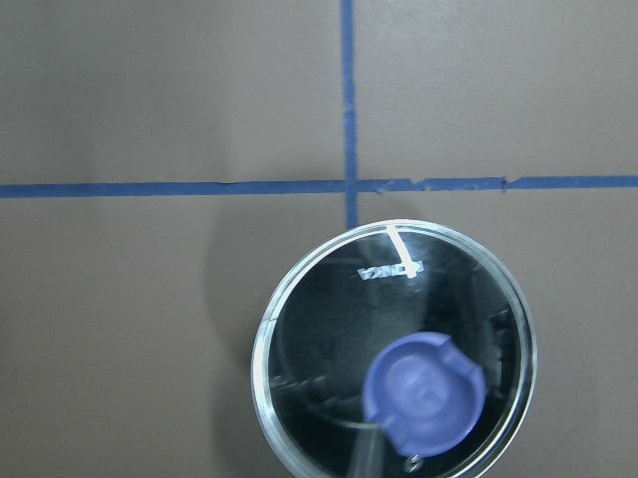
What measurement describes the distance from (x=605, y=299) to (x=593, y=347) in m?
0.04

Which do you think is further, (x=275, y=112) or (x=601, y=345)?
(x=601, y=345)

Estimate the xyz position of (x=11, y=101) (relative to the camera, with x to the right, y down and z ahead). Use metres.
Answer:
(-0.208, -0.095, 0.311)

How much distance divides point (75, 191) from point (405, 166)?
229 millimetres

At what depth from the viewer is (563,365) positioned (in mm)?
343

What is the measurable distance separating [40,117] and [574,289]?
39.7 cm

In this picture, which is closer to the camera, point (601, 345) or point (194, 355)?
point (194, 355)

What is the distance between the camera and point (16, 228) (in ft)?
1.03

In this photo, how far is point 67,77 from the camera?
12.34 inches

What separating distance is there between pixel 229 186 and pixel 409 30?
0.552 ft

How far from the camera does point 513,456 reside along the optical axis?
0.34 m

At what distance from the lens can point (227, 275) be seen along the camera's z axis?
323mm

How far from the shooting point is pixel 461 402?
9.35 inches

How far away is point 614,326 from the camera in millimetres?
345

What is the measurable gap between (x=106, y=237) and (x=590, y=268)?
0.35 metres

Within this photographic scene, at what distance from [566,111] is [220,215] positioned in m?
0.26

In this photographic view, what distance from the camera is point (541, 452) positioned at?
34.3 cm

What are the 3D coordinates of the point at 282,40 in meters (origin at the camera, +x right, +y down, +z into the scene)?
(-0.026, -0.140, 0.322)

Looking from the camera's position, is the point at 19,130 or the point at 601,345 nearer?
the point at 19,130

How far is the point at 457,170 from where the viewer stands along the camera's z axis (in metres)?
0.33

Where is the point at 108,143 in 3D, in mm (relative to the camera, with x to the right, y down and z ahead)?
(-144, -67, 316)
